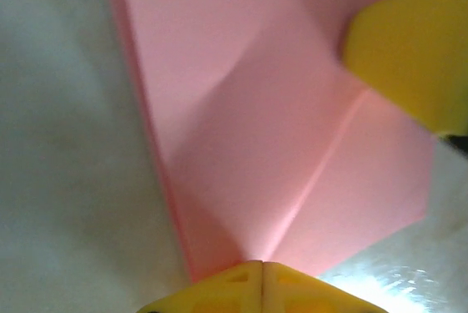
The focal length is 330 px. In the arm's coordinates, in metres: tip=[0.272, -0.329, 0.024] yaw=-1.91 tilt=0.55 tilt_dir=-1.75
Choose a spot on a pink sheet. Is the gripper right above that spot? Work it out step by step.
Pink sheet: pixel (291, 166)
Going straight down, the gripper lands at: (251, 264)
Offset right in the picture ~ 0.013 m
Offset up in the picture ~ 0.030 m
Picture right, in the arm's axes = (cos(yaw), sin(yaw)) = (cos(-1.91), sin(-1.91)) = (-0.333, -0.943)
Picture up, in the arm's axes = (-sin(yaw), cos(yaw)) = (0.943, -0.333)
Move = offset right * picture right + offset up * picture up = 0.013 * (-0.333, -0.943) + 0.030 * (0.943, -0.333) = (0.024, -0.022) m
New position = tip + move = (0.272, -0.329) + (0.024, -0.022) = (0.296, -0.351) m
Distance to move = sqrt(0.024**2 + (-0.022)**2) = 0.033 m
Lined up (within 0.02 m)? 0.033 >= 0.02, so no
